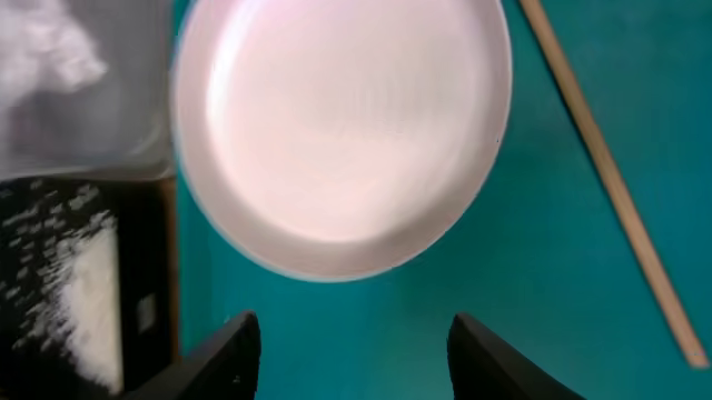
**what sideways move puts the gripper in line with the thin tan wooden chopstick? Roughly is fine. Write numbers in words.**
right: eleven centimetres

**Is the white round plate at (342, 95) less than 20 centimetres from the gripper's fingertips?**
yes

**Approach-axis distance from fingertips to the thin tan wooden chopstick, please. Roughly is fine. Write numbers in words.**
eight centimetres

